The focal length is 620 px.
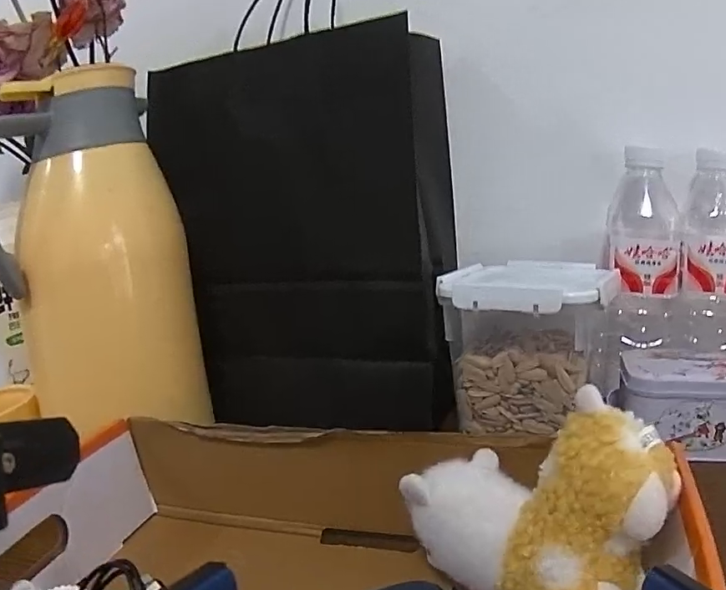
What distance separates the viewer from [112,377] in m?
0.409

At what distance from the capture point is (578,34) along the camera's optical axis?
494mm

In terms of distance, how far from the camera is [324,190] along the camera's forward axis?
477 mm

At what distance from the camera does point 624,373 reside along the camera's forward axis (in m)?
0.429

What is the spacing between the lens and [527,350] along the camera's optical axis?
42.2 cm

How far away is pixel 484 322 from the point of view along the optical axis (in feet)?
1.415

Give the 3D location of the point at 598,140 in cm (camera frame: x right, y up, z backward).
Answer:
(19.9, 14.2, -50.7)

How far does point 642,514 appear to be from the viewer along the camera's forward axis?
8.04 inches

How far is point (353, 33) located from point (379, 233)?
156 millimetres

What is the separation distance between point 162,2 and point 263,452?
530 millimetres

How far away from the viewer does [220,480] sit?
36.4cm

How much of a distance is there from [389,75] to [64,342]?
0.294 meters

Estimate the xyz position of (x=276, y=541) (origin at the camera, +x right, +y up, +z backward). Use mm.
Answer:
(-54, -143, -345)

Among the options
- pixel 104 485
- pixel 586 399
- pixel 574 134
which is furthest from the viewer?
pixel 574 134

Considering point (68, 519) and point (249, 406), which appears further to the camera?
point (249, 406)

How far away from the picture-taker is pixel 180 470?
37.3 centimetres

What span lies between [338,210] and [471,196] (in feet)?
0.466

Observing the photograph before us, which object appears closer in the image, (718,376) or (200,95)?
(718,376)

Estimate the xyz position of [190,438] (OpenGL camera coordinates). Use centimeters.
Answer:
(-10.7, -8.4, -36.4)

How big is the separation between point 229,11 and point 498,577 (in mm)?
585

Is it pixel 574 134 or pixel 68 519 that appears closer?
pixel 68 519

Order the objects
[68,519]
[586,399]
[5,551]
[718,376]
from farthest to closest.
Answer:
[718,376] → [68,519] → [5,551] → [586,399]

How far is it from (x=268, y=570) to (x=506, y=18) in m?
0.481
